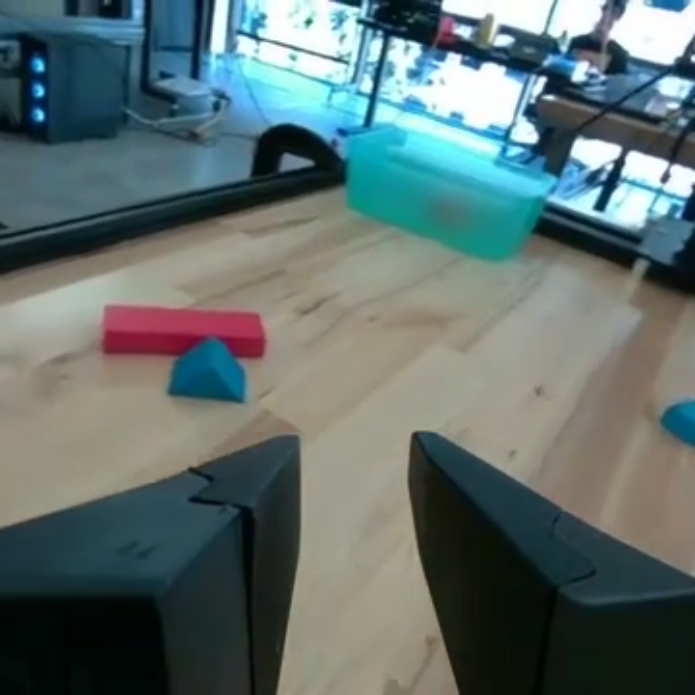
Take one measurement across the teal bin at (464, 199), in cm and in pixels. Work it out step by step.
Actual size ≈ 18.2 cm
Edges: (347, 162), (535, 223)
Size in the image = √((535 - 347)² + (223 - 162)²) = 198 px
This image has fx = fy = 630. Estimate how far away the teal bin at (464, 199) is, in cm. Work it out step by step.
Distance from the camera = focal length × actual size / size in the image = 630 × 18.2 / 198 = 57.9 cm
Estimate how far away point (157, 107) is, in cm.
432.4
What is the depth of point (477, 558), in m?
0.074
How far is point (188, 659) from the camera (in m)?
0.040
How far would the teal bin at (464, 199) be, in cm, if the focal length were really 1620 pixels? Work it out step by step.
Distance from the camera = focal length × actual size / size in the image = 1620 × 18.2 / 198 = 148.9 cm
